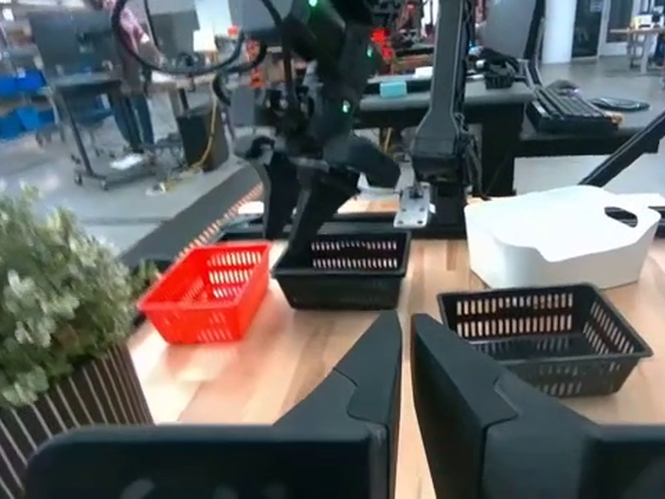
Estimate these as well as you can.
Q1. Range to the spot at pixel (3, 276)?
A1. Roughly 0.280 metres.

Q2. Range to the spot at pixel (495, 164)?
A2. Roughly 1.045 metres.

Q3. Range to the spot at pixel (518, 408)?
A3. Roughly 0.060 metres.

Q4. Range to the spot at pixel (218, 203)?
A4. Roughly 3.571 metres.

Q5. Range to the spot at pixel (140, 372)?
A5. Roughly 0.490 metres.

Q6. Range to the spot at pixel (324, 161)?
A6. Roughly 0.385 metres.

